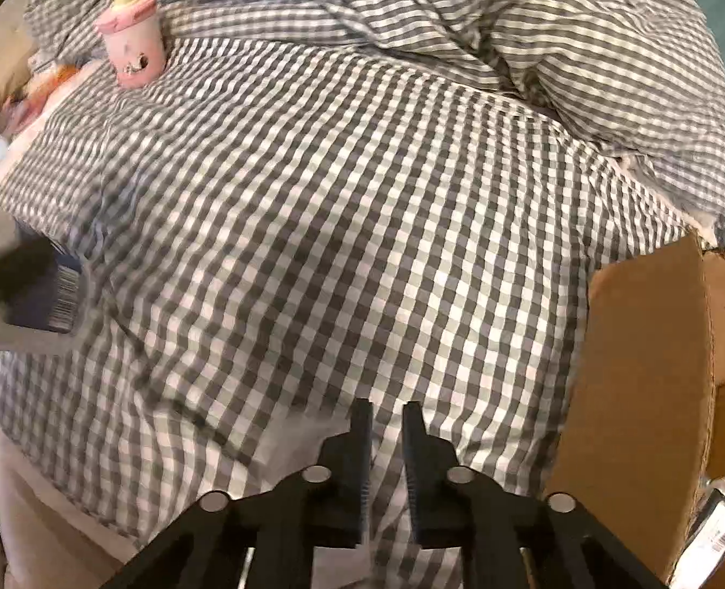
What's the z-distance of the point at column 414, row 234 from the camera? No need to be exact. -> Around 0.26 m.
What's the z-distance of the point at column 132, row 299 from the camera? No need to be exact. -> Around 0.22 m.
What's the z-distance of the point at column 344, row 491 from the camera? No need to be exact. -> Around 0.07 m.
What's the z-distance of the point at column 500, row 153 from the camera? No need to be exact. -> Around 0.31 m.
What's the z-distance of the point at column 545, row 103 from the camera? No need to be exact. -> Around 0.33 m.
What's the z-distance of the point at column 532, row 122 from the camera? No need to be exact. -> Around 0.32 m.
